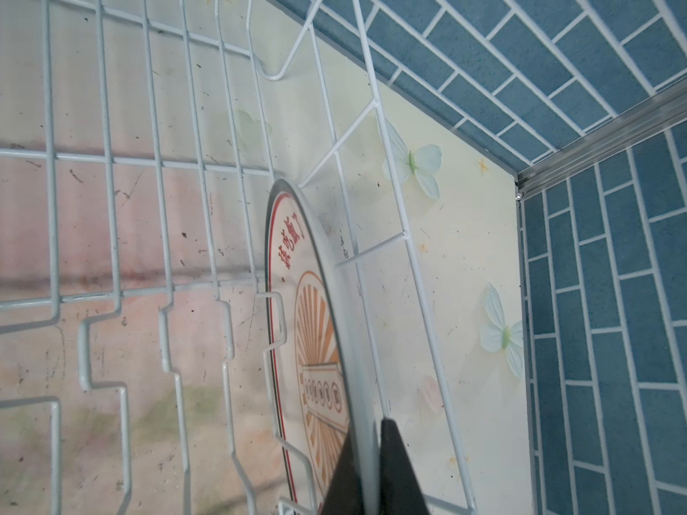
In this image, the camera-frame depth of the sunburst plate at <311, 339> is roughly 6 inches.
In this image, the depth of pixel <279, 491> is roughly 8 inches.
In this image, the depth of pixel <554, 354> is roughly 16 inches.
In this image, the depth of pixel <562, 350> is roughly 15 inches.
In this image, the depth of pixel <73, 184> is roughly 8 inches.
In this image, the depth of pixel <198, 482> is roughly 7 inches.
